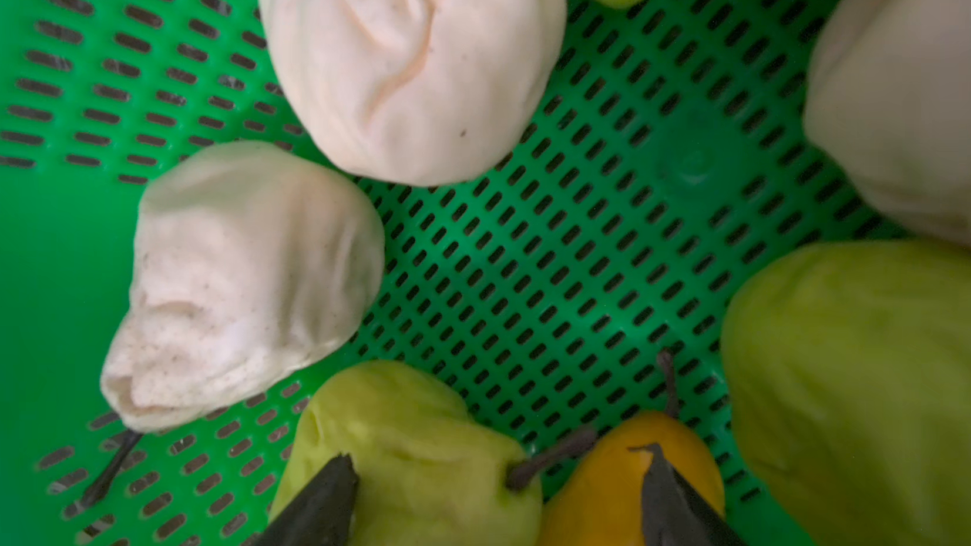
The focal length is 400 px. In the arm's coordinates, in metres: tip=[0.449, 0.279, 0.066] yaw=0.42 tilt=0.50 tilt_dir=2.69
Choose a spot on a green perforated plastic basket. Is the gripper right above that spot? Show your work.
Green perforated plastic basket: at (575, 262)
Going straight down, the gripper lands at: (497, 474)
Offset right in the picture ≈ 0.011 m
Offset up in the picture ≈ 0.043 m
Picture right, in the arm's axes = (cos(yaw), sin(yaw)) = (cos(0.42), sin(0.42)) = (0.913, 0.408)
Picture up, in the arm's axes = (-sin(yaw), cos(yaw)) = (-0.408, 0.913)
Move = offset right × picture right + offset up × picture up = 0.011 × (0.913, 0.408) + 0.043 × (-0.408, 0.913) = (-0.008, 0.044) m
Target = tip + move = (0.449, 0.279) + (-0.008, 0.044) = (0.441, 0.323) m
Distance to move = √((-0.008)² + 0.044²) = 0.045 m
Lined up (within 0.02 m)? 0.045 ≥ 0.02, so no
